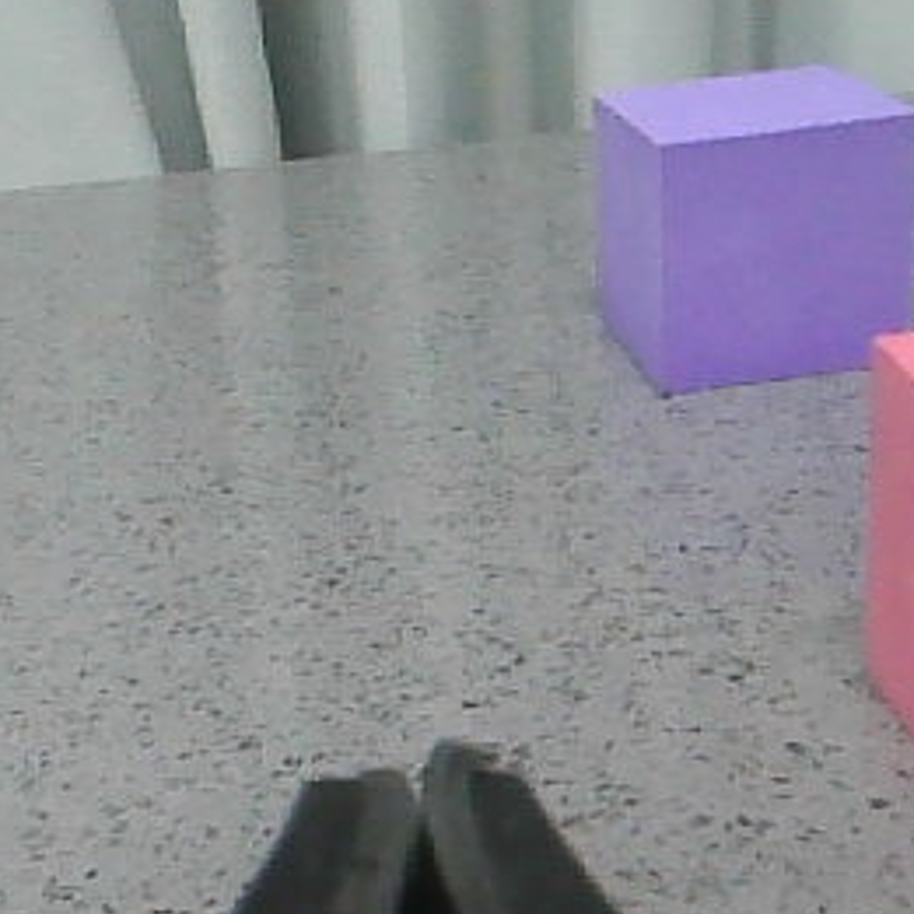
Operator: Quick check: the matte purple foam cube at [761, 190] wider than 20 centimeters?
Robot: nope
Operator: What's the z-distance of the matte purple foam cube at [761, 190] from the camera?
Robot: 383 millimeters
